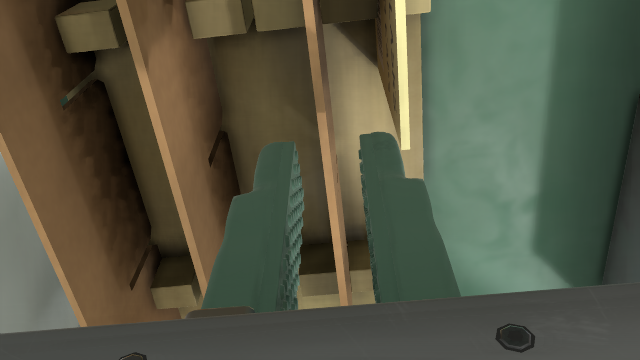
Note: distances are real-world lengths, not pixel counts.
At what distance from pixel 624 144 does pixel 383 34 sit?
6.60 inches

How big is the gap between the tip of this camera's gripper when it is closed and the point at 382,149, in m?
0.023

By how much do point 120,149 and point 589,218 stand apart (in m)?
0.270

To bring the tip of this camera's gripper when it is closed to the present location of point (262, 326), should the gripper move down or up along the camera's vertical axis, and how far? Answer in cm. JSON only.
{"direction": "down", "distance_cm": 2.5}

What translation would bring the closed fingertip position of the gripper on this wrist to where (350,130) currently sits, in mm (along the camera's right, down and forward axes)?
(13, -22, 120)

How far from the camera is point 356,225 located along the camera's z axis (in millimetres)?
314

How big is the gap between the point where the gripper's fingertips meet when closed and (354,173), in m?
0.134

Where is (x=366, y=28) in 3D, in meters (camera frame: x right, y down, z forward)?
(0.022, -0.072, 0.258)

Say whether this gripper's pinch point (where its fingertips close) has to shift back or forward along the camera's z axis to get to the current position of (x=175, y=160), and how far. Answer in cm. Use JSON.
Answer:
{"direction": "forward", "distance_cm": 3.2}

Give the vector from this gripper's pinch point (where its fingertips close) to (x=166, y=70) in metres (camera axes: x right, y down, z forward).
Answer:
(-0.059, -0.035, 0.032)

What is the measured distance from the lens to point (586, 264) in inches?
13.33

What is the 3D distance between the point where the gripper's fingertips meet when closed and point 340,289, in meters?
0.076

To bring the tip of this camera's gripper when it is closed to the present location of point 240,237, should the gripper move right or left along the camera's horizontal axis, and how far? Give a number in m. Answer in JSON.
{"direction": "left", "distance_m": 0.020}

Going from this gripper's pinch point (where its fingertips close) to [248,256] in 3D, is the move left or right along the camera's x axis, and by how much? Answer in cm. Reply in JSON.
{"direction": "left", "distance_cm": 1.8}

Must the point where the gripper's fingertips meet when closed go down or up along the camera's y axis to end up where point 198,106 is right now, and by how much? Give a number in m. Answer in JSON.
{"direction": "up", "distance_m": 0.028}

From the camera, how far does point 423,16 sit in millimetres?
263

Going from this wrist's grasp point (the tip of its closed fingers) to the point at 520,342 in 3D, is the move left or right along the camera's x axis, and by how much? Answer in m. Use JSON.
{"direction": "right", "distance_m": 0.022}

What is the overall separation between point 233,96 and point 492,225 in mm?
170

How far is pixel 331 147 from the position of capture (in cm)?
21.0

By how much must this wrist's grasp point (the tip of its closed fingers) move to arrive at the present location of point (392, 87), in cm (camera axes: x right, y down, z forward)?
(2.4, -3.0, 3.6)
